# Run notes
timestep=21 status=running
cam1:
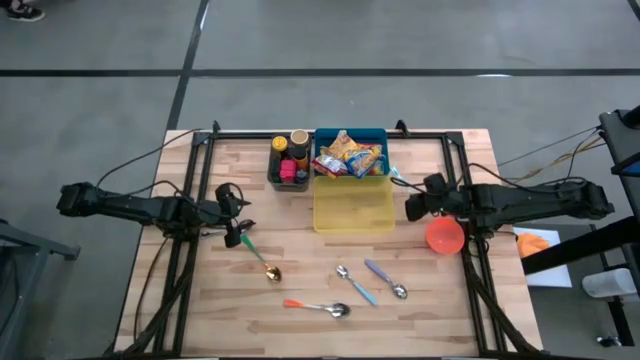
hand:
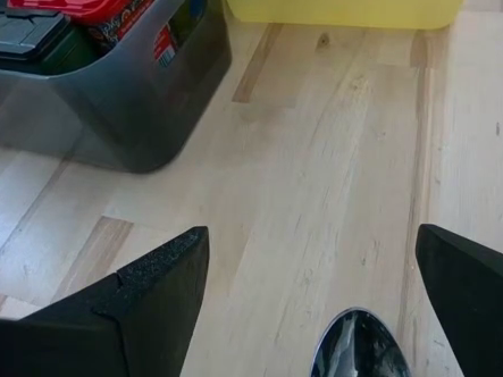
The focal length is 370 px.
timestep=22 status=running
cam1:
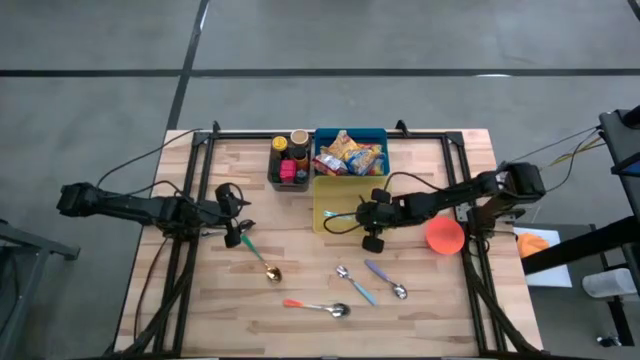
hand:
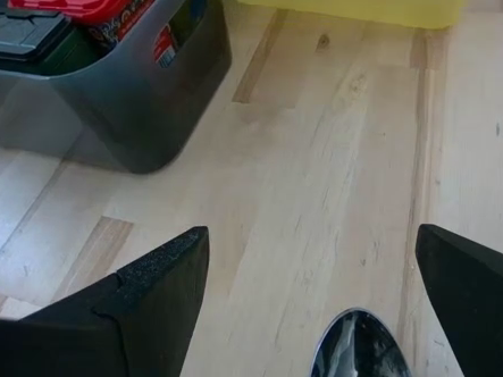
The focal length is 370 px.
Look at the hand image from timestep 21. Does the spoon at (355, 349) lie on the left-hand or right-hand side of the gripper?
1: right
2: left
1: right
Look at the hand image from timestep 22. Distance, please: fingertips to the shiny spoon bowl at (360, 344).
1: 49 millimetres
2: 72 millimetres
1: 49 millimetres
